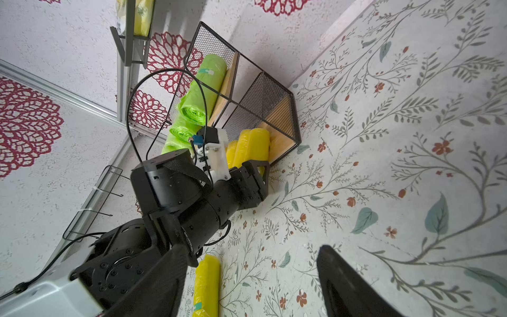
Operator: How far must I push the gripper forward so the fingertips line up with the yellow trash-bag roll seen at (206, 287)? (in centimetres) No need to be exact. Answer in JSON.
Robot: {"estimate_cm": 15}
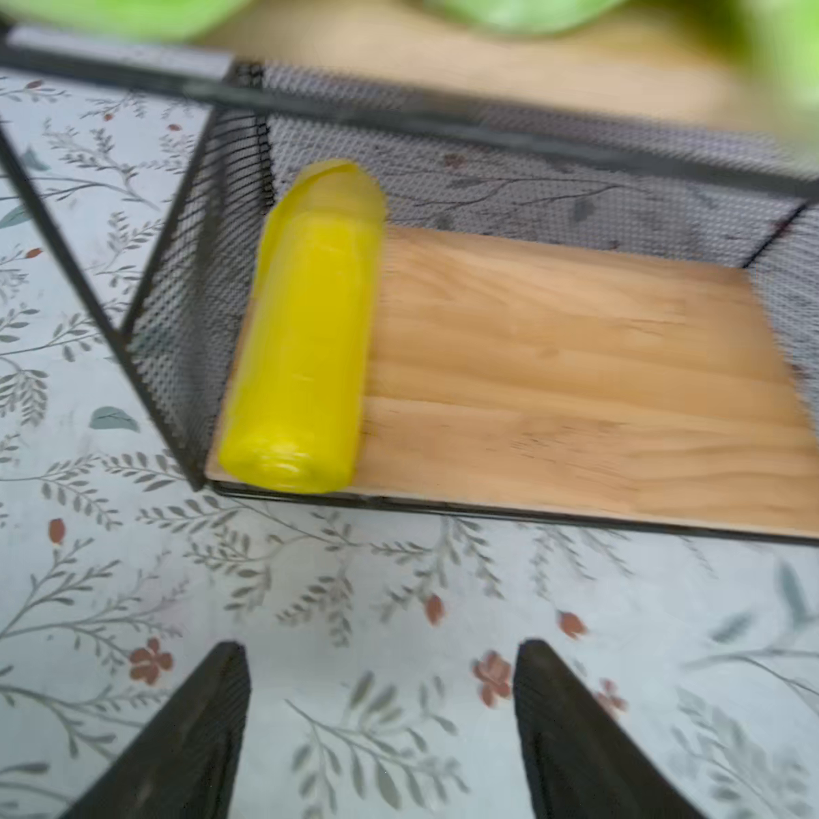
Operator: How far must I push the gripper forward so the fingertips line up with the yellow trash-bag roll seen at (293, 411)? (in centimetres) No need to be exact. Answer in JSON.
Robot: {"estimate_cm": 8}
